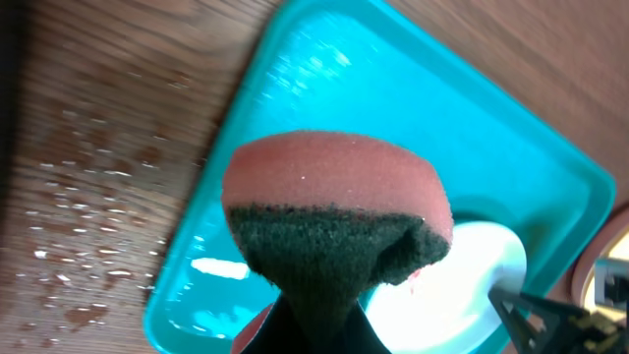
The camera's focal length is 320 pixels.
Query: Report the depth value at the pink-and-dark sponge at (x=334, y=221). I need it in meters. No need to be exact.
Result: Estimated at 0.06 meters.
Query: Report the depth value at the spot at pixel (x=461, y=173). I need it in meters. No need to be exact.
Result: Estimated at 0.29 meters.
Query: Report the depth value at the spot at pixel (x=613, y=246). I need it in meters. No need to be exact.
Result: Estimated at 0.36 meters.
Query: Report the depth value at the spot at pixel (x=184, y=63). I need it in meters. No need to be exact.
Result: Estimated at 0.19 meters.
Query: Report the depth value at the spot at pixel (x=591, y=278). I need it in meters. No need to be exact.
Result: Estimated at 0.38 meters.
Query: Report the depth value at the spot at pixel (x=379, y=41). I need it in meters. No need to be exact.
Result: Estimated at 0.22 meters.
